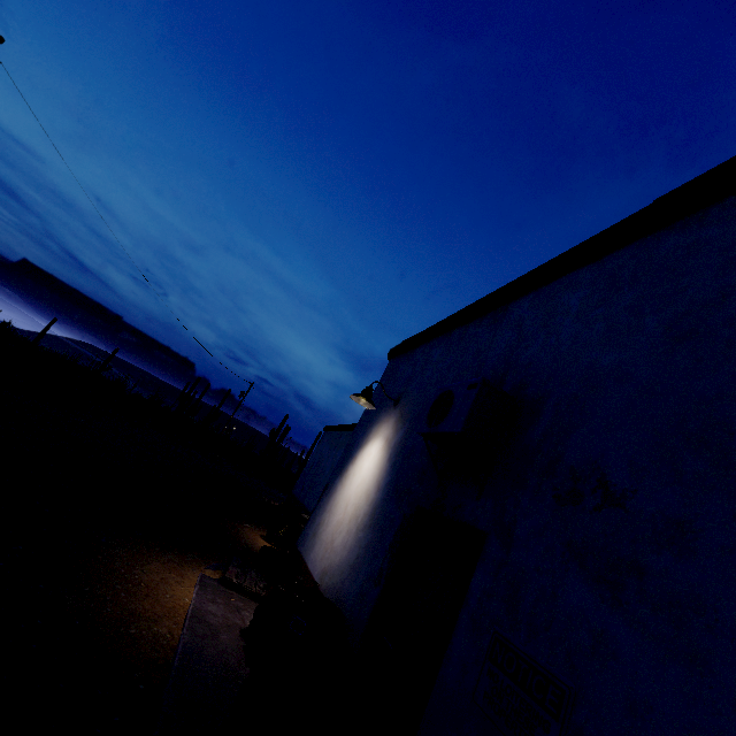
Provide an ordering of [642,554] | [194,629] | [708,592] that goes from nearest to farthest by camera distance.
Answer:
[708,592] < [642,554] < [194,629]

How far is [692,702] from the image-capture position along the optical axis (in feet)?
4.46

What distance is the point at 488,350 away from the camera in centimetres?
426

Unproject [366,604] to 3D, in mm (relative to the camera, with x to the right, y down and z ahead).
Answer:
(-17, 2317, 3607)

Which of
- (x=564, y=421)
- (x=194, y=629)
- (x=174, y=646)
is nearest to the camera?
(x=564, y=421)

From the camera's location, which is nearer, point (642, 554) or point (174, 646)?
point (642, 554)

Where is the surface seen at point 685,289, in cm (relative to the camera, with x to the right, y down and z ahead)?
(204, -51, 236)

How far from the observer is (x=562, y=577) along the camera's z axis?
6.69 feet

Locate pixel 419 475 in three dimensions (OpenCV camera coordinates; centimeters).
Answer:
(57, 119, 408)

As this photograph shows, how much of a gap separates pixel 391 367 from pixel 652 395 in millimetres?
5470

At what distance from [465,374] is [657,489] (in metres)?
2.65

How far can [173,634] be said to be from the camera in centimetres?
375

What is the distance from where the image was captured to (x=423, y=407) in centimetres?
498

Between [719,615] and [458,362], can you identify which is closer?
[719,615]

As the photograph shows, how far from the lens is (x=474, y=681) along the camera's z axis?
2.17 metres

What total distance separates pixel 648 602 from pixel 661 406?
3.35ft

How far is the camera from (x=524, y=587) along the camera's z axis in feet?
7.25

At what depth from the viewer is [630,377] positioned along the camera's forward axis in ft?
7.75

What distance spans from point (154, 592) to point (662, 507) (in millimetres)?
5122

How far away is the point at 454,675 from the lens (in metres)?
2.30

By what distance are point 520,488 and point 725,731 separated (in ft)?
4.81

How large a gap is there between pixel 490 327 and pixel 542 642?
3.29 metres

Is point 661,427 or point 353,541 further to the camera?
point 353,541
